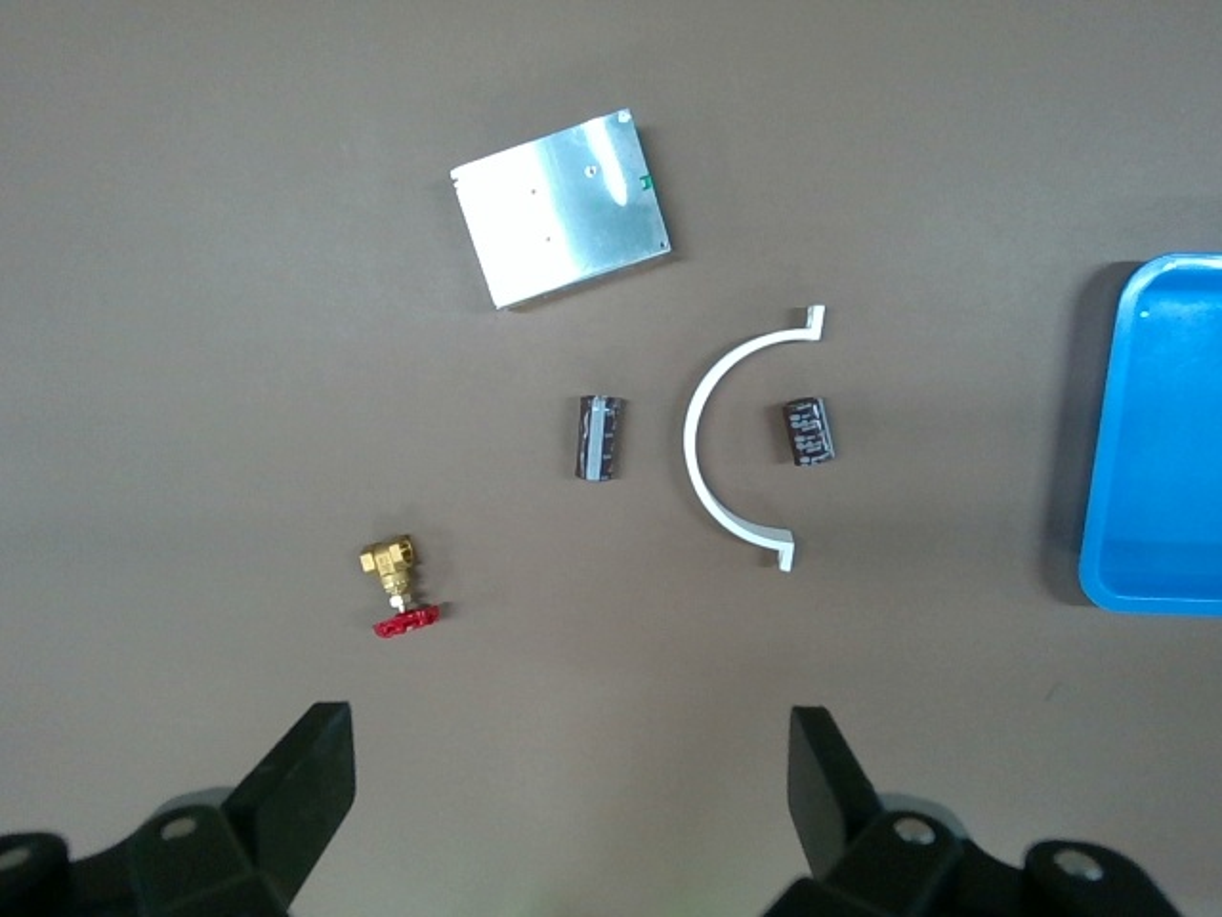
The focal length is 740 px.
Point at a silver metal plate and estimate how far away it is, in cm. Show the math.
Location: (562, 211)
Opposite edges: (472, 239), (651, 179)
Apparent size = √((651 − 472)² + (239 − 179)²) = 189 px
Real size ≈ 13.0 cm
Depth = focal length × real size / apparent size = 740 × 13.0 / 189 = 50.9 cm
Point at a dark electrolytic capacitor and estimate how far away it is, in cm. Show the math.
Location: (600, 409)
Opposite edges: (595, 481), (602, 397)
Apparent size = √((602 − 595)² + (481 − 397)²) = 84 px
Real size ≈ 6.3 cm
Depth = focal length × real size / apparent size = 740 × 6.3 / 84 = 55.5 cm
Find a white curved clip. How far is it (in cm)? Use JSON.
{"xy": [774, 539], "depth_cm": 56.3}
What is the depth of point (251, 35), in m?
0.53
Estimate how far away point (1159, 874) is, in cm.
63.1
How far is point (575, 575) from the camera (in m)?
0.60
